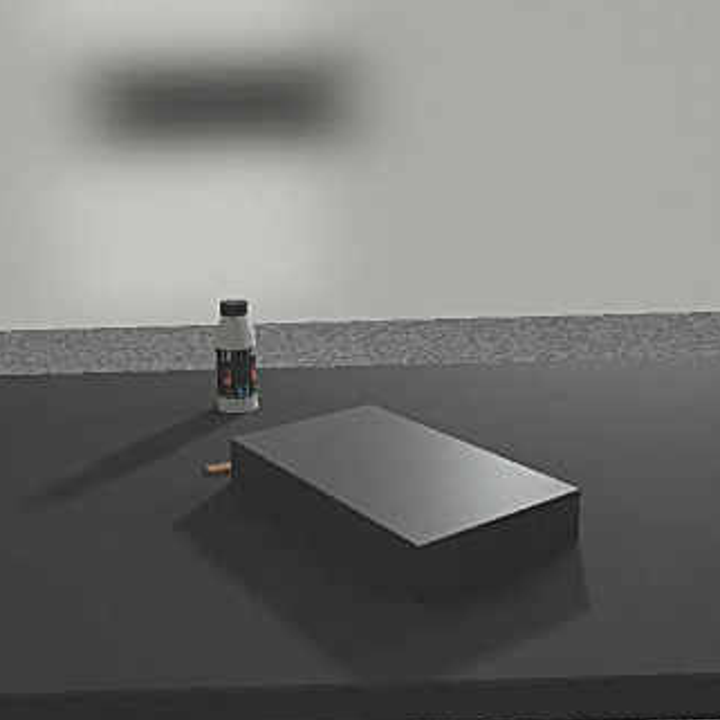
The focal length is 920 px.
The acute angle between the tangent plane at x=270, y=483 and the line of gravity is 0 degrees.
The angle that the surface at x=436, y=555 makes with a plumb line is 1 degree.
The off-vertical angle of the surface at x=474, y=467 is 90 degrees.
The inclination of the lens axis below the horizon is 15 degrees.
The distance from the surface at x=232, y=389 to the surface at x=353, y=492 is 13 inches.
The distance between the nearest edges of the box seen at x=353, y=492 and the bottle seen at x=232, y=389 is 6 inches.
